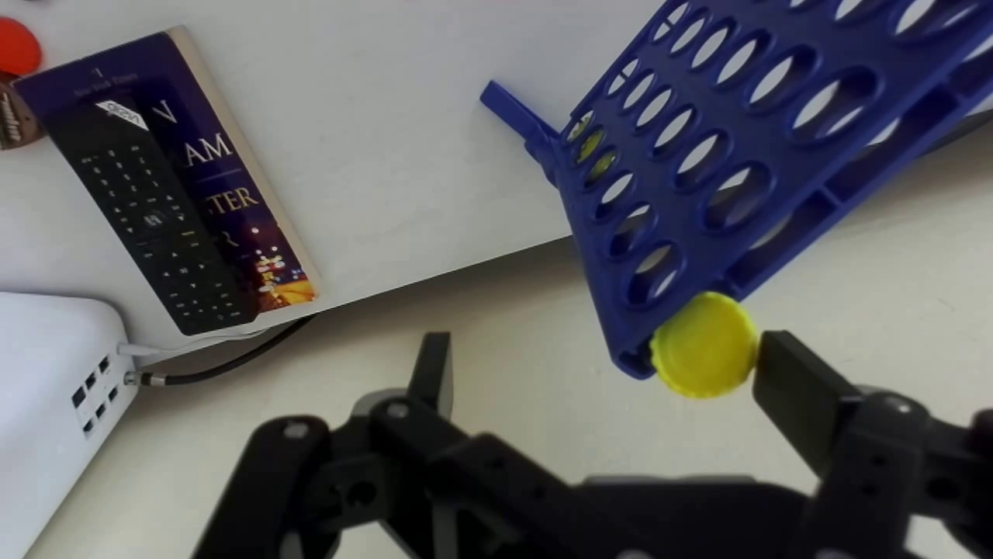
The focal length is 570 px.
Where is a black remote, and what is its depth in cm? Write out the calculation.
Position in the image: (105, 140)
Opposite edges: (81, 103), (229, 326)
Size in pixels = √((229 − 81)² + (326 − 103)²) = 268 px
Real size ≈ 15.7 cm
Distance = focal length × real size ÷ size in pixels = 570 × 15.7 ÷ 268 = 33.4 cm
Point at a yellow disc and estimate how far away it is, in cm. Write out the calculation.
Position in the image: (704, 342)
Opposite edges: (667, 384), (747, 315)
Size in pixels = √((747 − 667)² + (384 − 315)²) = 106 px
Real size ≈ 3.0 cm
Distance = focal length × real size ÷ size in pixels = 570 × 3.0 ÷ 106 = 16.1 cm
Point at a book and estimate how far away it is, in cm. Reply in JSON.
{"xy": [153, 68], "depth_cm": 32.9}
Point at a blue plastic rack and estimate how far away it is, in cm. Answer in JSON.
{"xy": [708, 165], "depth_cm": 19.6}
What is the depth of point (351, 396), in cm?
44.1
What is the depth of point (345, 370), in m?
0.468
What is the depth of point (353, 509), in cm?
11.3
